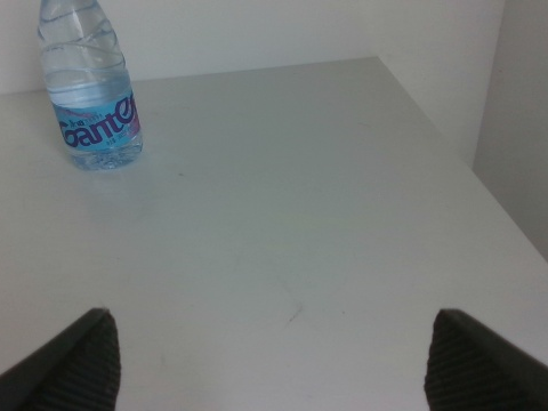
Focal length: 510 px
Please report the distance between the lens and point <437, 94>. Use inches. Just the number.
28.4
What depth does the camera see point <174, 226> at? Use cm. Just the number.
38.4
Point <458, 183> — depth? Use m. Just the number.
0.423
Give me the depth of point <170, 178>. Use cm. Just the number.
44.2
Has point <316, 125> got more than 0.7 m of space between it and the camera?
No
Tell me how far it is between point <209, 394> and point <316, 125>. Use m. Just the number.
0.321
